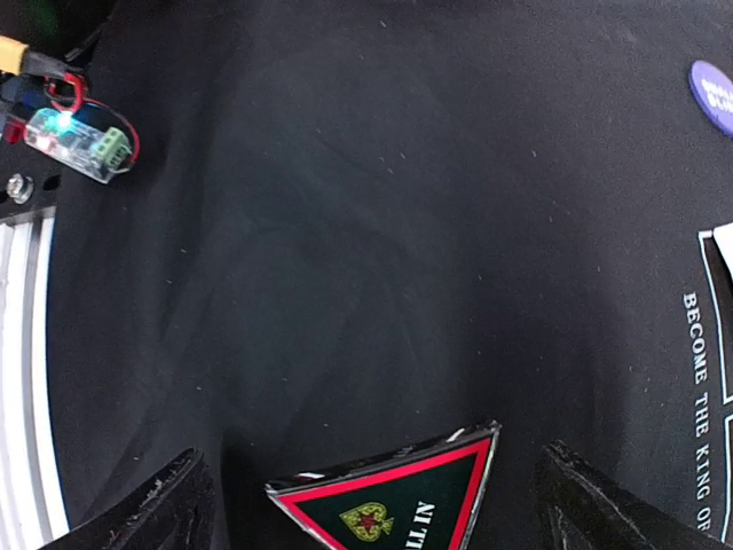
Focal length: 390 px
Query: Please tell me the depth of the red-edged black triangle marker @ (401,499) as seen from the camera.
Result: approx. 3.6 inches
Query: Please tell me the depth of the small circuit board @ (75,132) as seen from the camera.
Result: approx. 4.1 inches
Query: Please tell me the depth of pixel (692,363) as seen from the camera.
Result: approx. 4.2 inches
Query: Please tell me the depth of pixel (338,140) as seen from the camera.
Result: approx. 4.9 inches
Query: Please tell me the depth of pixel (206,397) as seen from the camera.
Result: approx. 4.2 inches
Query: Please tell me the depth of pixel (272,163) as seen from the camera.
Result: approx. 4.8 inches
